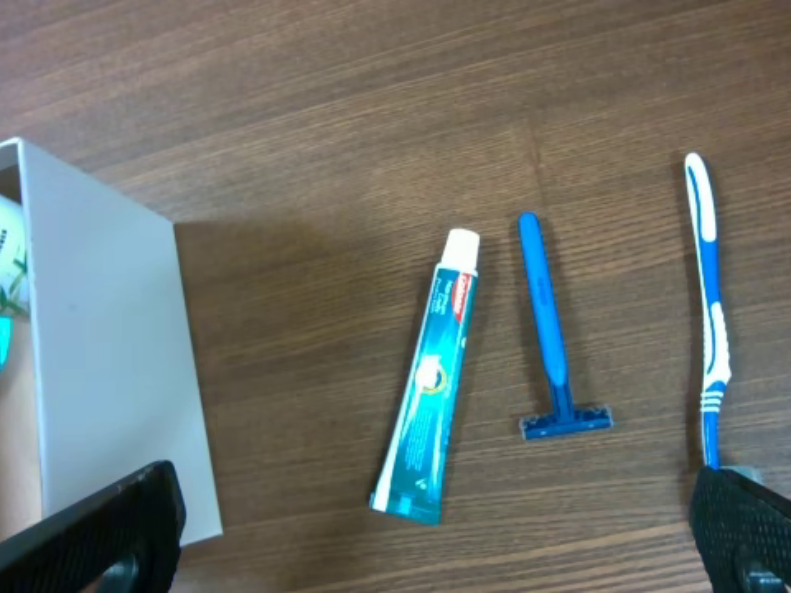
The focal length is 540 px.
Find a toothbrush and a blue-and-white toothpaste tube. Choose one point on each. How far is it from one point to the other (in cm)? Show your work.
Toothbrush: pixel (697, 183), depth ≈ 26.7 cm
Blue-and-white toothpaste tube: pixel (409, 488), depth ≈ 25.6 cm
Offset in the image plane ≈ 20.7 cm
Depth offset = 26.7 − 25.6 = 1.1 cm
Distance = √(offset in the image plane² + depth offset²) = √(20.7² + 1.1²) = 20.7 cm
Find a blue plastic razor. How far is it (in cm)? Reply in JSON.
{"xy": [571, 420], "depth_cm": 24.7}
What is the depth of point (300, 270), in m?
0.304
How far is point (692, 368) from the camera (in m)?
0.256
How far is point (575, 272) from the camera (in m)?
0.277
